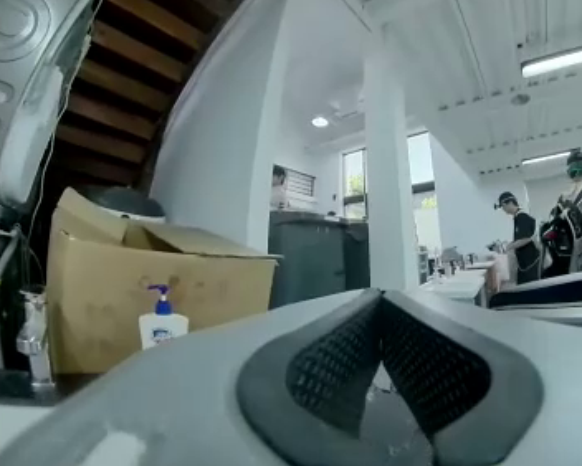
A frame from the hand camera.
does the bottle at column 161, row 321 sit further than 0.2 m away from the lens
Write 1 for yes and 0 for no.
1

